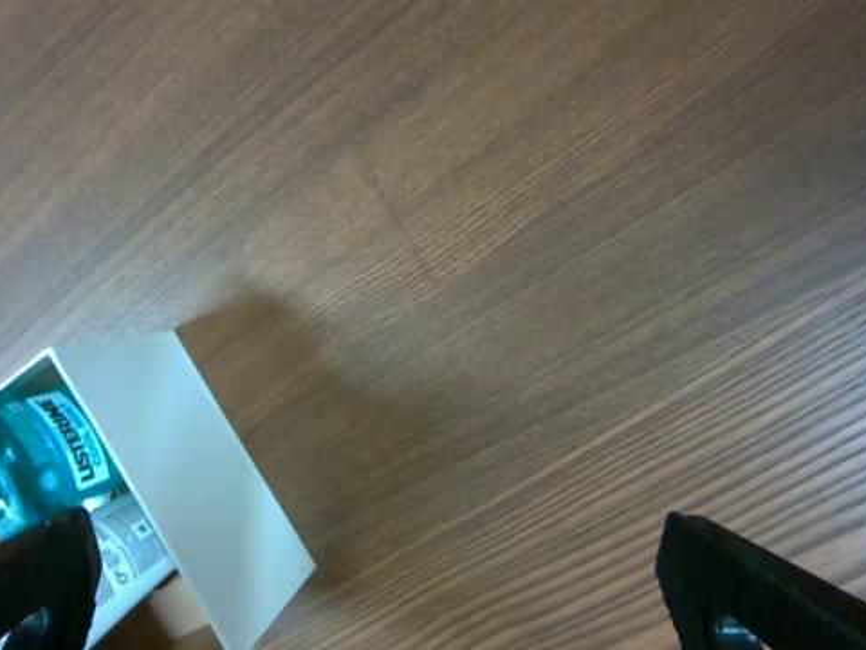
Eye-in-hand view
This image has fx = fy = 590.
[request] What's the approach-axis offset to the mouthwash bottle from the fingertips? Use inches.
[reply] Around 5.8 inches forward.
[request] Based on this wrist cam shot, is the mouthwash bottle left of where the TCP is now?
[reply] yes
